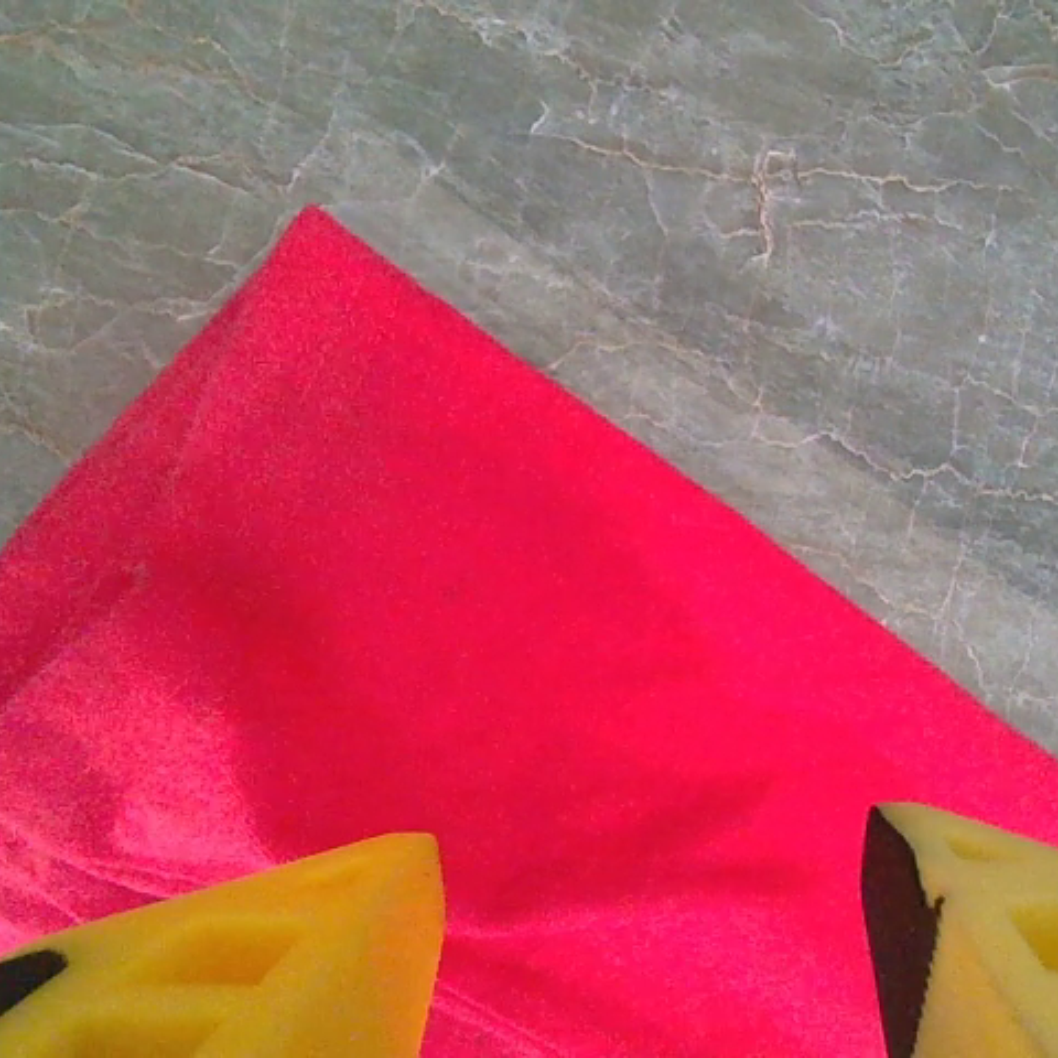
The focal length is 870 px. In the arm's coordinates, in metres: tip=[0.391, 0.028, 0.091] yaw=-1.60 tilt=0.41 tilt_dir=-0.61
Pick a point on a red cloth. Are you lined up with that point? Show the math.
Red cloth: pixel (358, 585)
Where the gripper would land: (563, 673)
Offset right in the image ≈ -0.037 m
Offset up in the image ≈ 0.019 m
Image right, in the arm's axes = (cos(yaw), sin(yaw)) = (cos(-1.60), sin(-1.60)) = (-0.029, -1.000)
Image up, in the arm's axes = (-sin(yaw), cos(yaw)) = (1.000, -0.029)
Move = offset right × image right + offset up × image up = -0.037 × (-0.029, -1.000) + 0.019 × (1.000, -0.029) = (0.020, 0.036) m
Goal = tip + move = (0.391, 0.028) + (0.020, 0.036) = (0.411, 0.064) m
Length of the move = √(0.020² + 0.036²) = 0.041 m
Lined up (within 0.02 m)? 0.041 ≥ 0.02, so no
